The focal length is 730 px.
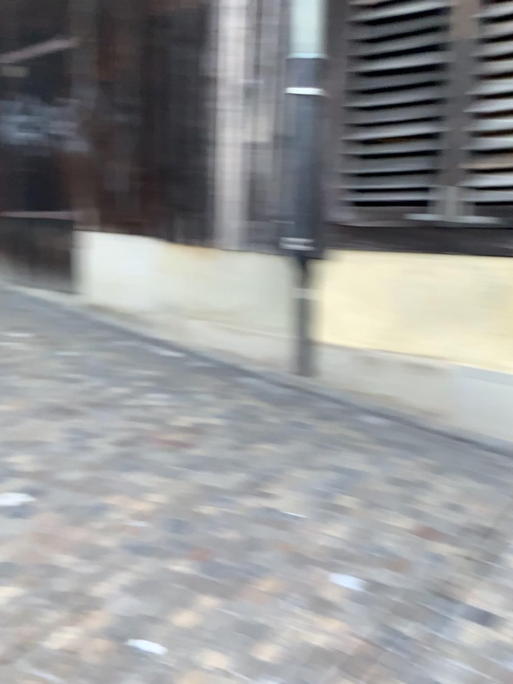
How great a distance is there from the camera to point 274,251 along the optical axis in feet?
15.7

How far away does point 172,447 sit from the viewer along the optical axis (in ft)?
11.5

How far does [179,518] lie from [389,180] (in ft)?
7.72

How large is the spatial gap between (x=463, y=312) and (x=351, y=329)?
2.50 feet

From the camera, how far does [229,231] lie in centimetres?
499

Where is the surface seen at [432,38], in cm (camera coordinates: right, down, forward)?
(96, -165, 396)

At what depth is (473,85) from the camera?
3768mm

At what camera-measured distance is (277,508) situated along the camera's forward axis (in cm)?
297

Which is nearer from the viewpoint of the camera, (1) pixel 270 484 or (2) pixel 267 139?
(1) pixel 270 484

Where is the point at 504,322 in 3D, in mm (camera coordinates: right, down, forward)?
(1303, -103, 3806)

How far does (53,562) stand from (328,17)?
3.43m

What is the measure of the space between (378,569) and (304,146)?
2.89 metres

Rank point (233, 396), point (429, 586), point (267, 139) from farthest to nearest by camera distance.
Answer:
1. point (267, 139)
2. point (233, 396)
3. point (429, 586)

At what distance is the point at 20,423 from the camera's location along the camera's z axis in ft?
11.9

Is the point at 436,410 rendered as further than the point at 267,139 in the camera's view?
No

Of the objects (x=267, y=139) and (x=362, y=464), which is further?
(x=267, y=139)

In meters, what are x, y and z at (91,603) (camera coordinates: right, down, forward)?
(-0.51, 0.80, 2.24)

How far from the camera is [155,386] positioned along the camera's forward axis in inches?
173

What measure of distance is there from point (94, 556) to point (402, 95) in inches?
117

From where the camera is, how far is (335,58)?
433 cm

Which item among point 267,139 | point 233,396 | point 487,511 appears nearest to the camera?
point 487,511

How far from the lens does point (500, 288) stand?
379cm

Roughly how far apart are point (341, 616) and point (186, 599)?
0.49 meters
